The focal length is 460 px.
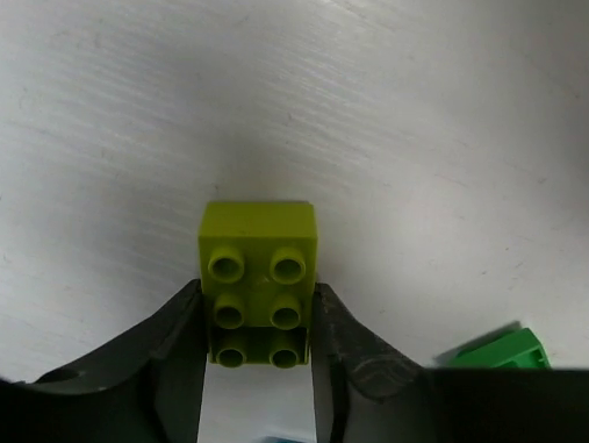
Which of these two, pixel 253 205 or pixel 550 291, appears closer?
pixel 253 205

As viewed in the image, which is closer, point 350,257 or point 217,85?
point 217,85

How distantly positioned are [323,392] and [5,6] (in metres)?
0.117

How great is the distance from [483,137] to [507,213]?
0.027 m

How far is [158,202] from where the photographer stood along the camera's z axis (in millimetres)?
133

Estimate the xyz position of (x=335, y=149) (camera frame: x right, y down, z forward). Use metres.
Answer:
(0.011, -0.020, 0.130)

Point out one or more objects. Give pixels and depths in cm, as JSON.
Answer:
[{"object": "yellow-green brick", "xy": [259, 295], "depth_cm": 13.0}]

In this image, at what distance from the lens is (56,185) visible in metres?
0.128

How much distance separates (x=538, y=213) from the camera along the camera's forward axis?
14.5cm

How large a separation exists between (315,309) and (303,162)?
42 millimetres

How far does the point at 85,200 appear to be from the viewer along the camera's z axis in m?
0.130

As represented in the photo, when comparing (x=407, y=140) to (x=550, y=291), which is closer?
(x=407, y=140)

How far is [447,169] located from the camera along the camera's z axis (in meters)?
0.135

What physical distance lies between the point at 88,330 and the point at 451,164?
0.425 feet

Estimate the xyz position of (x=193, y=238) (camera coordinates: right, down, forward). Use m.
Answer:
(-0.031, 0.005, 0.139)

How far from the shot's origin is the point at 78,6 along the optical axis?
0.108 meters

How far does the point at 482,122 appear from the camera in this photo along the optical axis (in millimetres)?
129

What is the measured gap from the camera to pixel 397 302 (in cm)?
15.7
